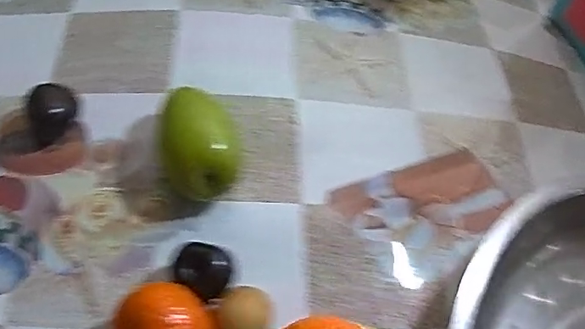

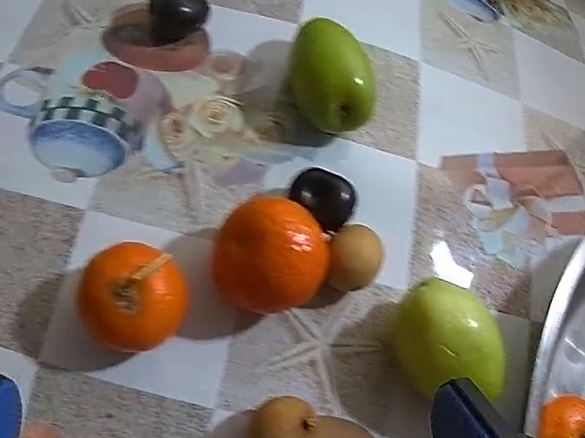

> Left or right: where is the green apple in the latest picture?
Right
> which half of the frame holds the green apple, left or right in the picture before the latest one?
Left
